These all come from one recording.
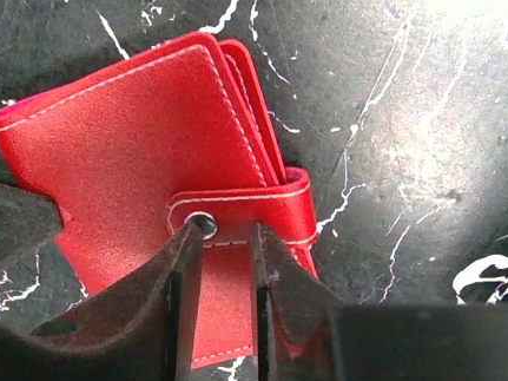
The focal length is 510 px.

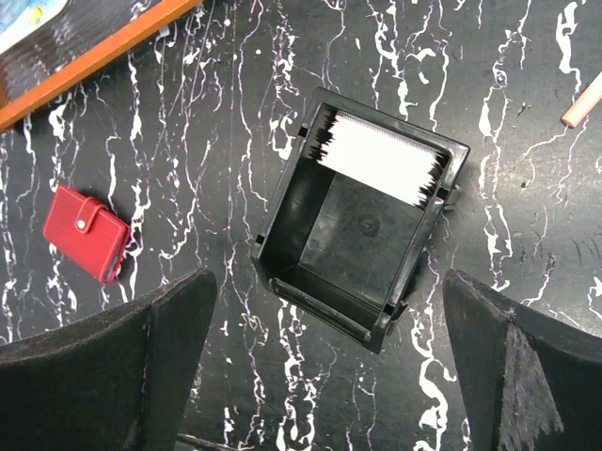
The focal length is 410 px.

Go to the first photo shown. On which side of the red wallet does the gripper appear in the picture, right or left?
right

